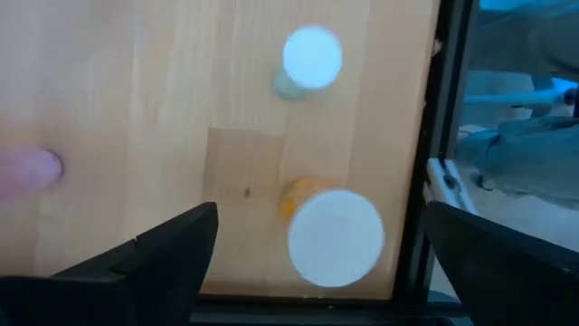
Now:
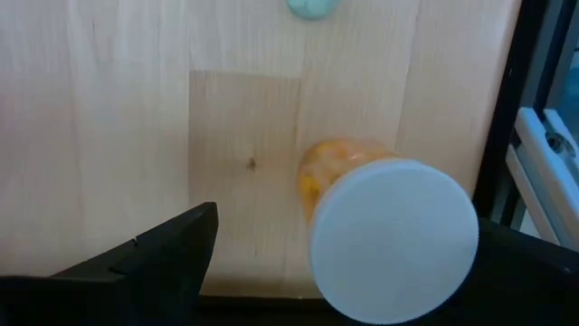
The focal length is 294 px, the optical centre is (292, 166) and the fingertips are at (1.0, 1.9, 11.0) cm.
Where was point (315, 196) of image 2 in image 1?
[291, 212]
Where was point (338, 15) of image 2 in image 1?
[308, 98]
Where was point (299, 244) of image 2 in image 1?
[280, 254]
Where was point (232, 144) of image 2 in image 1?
[234, 178]
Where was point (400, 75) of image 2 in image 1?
[348, 136]
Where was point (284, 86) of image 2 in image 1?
[271, 141]
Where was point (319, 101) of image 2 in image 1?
[295, 152]
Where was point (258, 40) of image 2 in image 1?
[255, 110]
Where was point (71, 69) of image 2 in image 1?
[128, 121]
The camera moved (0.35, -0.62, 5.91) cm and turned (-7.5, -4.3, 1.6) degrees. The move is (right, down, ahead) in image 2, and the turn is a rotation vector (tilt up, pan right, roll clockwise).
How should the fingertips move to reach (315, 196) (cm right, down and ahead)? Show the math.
Match in image 1: (291, 212)
Lens distortion: small
Without the rotation = (291, 212) rotated by (7.5, 4.3, -1.6) degrees = (314, 173)
Parallax in y = 173 - 196 = -23 px
Pixels from centre = 173 - 166 = 7 px
Depth = (focal length * move down - pixels from centre * move ahead) / parallax = (294 * (-0.62) - 7 * 5.91) / (-23) = (-182.28 - 41.37) / (-23) = -223.65 / (-23) = 9.7 cm
Right of the camera = (x - centre x) * depth / focal length = (315 - 292) * 9.7 / 294 = 0.8 cm
Down from the camera = (y - centre y) * depth / focal length = (196 - 166) * 9.7 / 294 = 1.0 cm
From the fingertips = (right, down, depth) - fingertips = (0.8, 1.0, 9.7) - (1.0, 1.9, 11.0) = (-0.2, -0.9, -1.3) cm
Between the fingers? maybe
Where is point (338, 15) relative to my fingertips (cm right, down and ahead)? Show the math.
Match in image 1: (308, 98)
Lens distortion: small
Without the rotation = (308, 98) rotated by (7.5, 4.3, -1.6) degrees = (329, 55)
Parallax in y = 55 - 15 = 40 px
Pixels from centre = 55 - 166 = -111 px
Depth = (focal length * move down - pixels from centre * move ahead) / parallax = (294 * (-0.62) - (-111) * 5.91) / 40 = (-182.28 - (-656.01)) / 40 = 473.73 / 40 = 11.8 cm
Right of the camera = (x - centre x) * depth / focal length = (338 - 292) * 11.8 / 294 = 1.8 cm
Down from the camera = (y - centre y) * depth / focal length = (15 - 166) * 11.8 / 294 = -6.1 cm
From the fingertips = (right, down, depth) - fingertips = (1.8, -6.1, 11.8) - (1.0, 1.9, 11.0) = (0.8, -8.0, 0.8) cm
Between the fingers? no
